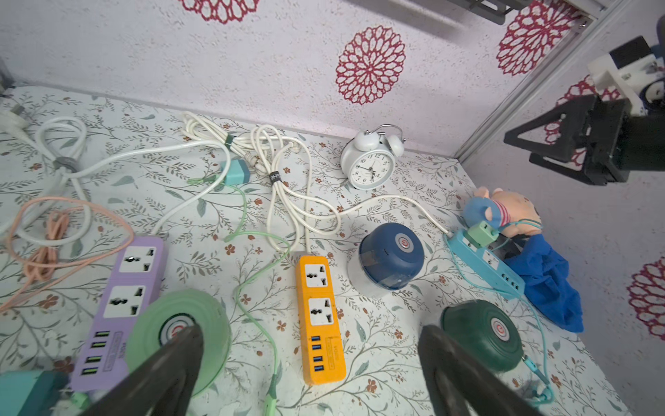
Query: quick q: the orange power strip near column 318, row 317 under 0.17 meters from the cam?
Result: No.
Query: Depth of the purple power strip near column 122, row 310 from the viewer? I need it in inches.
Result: 10.3 inches.
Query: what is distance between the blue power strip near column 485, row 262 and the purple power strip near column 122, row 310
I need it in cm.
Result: 61.2 centimeters.
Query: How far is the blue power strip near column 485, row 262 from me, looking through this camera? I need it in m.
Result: 0.483 meters.
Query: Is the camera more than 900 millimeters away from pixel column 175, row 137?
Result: No.
